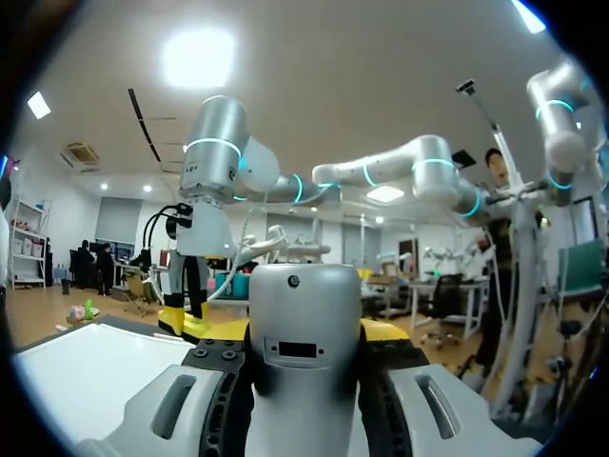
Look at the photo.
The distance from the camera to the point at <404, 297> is 402.2 cm.
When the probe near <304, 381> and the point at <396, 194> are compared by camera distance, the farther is the point at <396, 194>.
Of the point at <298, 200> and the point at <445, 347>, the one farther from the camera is the point at <445, 347>.
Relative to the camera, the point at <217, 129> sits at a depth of 26.2 cm.
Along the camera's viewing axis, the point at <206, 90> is 148.2 cm out.
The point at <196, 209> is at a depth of 24.4 cm.
